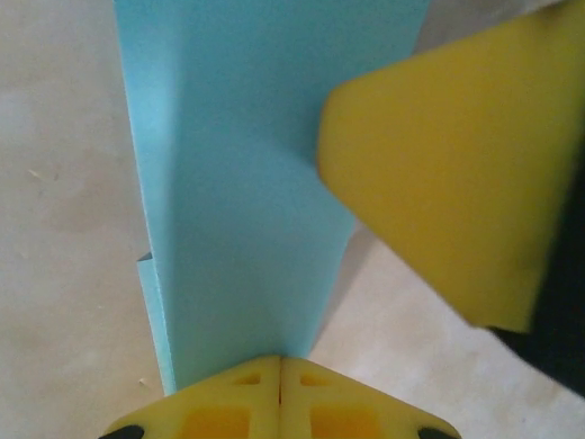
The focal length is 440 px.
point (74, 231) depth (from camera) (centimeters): 6.8
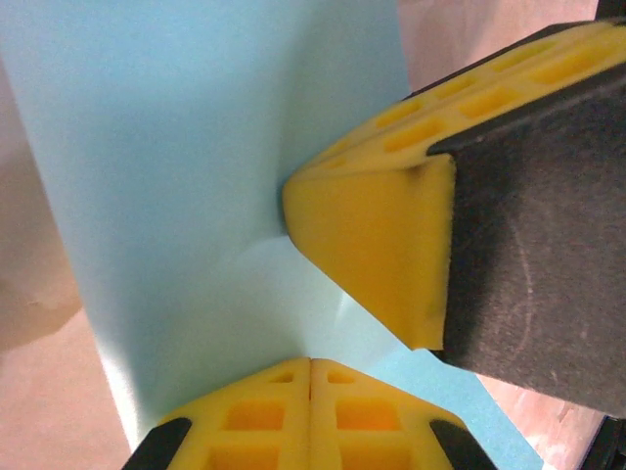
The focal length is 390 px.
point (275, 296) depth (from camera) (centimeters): 8.6
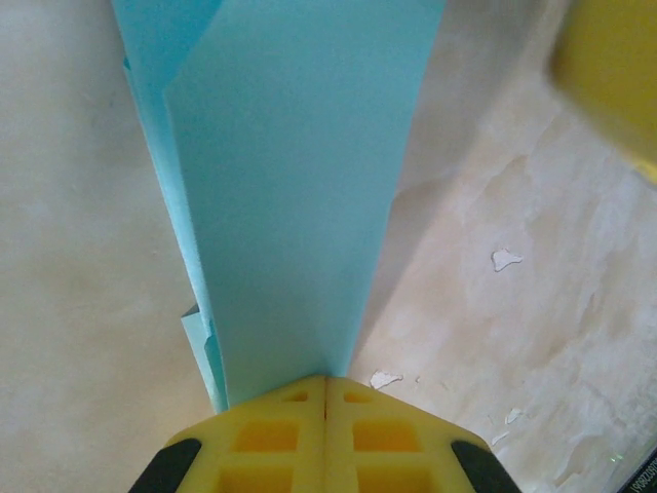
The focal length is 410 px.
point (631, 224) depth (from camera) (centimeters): 16.8
